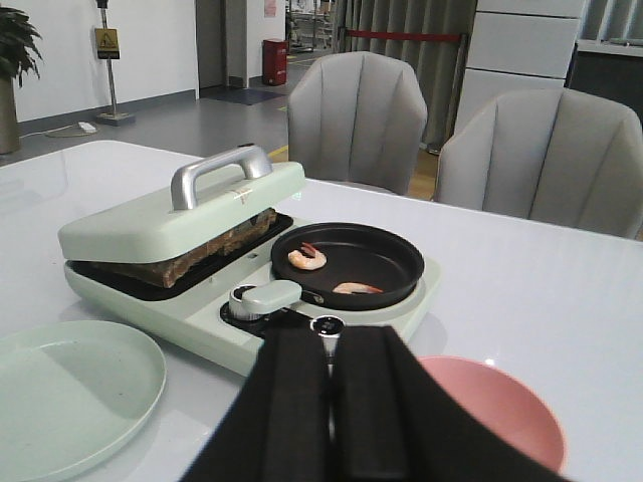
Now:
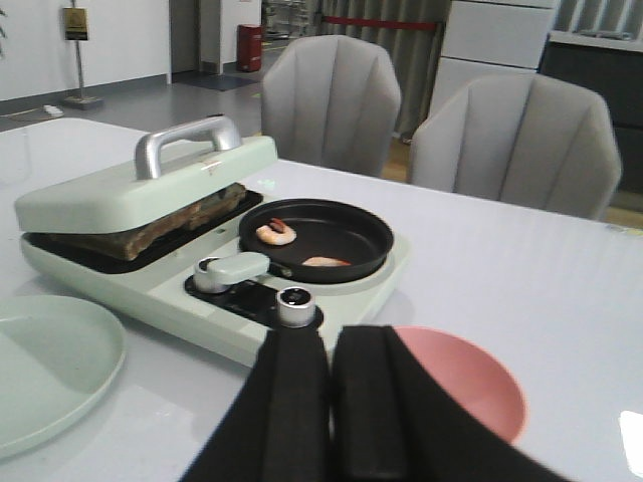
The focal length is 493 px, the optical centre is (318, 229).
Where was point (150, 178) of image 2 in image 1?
[186, 209]
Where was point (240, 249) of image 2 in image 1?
[273, 275]
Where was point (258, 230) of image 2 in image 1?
[289, 255]
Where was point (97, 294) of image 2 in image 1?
[137, 320]
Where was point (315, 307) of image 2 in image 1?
hidden
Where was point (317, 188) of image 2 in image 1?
[346, 208]
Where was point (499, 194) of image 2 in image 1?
[531, 208]
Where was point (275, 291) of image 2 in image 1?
[308, 318]
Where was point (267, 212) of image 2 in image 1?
[298, 236]
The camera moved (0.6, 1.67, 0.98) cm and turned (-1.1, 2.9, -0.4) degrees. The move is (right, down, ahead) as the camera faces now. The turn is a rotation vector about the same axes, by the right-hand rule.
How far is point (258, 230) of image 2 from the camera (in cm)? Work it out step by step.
Match in image 1: (289, 255)
Lens distortion: small
Without the rotation = (289, 255) rotated by (1.1, -2.9, 0.4) degrees = (264, 245)
Shift in y = 245 - 230 = 15 px
Pixels from centre = 245 - 229 = 16 px
Depth = (focal length * move down - pixels from centre * move ahead) / shift = (493 * 1.67 - 16 * 0.98) / 15 = (823.31 - 15.68) / 15 = 807.63 / 15 = 53.8 cm
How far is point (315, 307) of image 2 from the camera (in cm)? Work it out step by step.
Match in image 1: hidden, so can't triangulate
Estimated depth: about 42.5 cm
